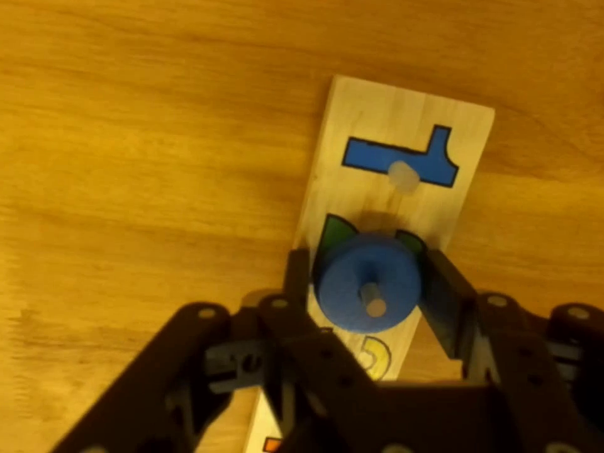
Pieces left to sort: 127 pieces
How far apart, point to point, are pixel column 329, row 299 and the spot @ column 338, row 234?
2.3 centimeters.

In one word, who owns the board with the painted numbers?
Unknown

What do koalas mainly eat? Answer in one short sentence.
Koalas mainly eat eucalyptus leaves.

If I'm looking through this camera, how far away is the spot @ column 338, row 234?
16.5 centimeters.

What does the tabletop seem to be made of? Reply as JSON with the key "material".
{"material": "wood"}

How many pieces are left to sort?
127 pieces

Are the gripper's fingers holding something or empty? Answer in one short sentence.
The gripper's fingers are closed around a round blue piece.

